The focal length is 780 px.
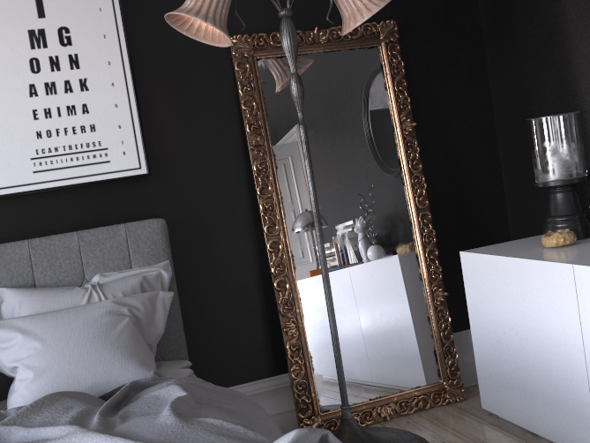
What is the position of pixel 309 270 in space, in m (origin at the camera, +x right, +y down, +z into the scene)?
(0.08, 0.26, 4.23)

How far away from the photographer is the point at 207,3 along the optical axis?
340 cm

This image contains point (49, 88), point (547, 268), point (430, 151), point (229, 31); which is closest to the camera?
point (547, 268)

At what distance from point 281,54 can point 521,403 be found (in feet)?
7.17

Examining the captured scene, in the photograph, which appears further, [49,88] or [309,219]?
[309,219]

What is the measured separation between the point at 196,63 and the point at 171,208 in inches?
30.9

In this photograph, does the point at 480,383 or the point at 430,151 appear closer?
the point at 480,383

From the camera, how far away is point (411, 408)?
4.32 metres

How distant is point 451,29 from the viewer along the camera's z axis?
182 inches

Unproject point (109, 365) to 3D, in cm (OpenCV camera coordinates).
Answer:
(-77, 60, 327)

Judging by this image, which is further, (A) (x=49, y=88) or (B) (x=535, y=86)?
(B) (x=535, y=86)

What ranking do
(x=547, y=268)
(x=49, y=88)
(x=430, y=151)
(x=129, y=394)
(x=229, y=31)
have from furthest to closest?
(x=430, y=151) → (x=229, y=31) → (x=49, y=88) → (x=547, y=268) → (x=129, y=394)

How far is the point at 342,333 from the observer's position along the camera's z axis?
4261 mm

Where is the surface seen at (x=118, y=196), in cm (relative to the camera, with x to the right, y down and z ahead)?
(-91, -13, 405)

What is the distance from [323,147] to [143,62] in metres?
1.06

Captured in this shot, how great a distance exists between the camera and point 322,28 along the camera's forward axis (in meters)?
4.37

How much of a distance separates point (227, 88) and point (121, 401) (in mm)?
1878

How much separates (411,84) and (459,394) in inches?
70.6

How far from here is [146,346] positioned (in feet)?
11.4

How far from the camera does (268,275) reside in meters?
4.30

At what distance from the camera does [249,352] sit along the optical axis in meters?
4.28

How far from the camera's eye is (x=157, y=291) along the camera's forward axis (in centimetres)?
367

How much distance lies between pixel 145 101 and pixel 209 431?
6.92 ft
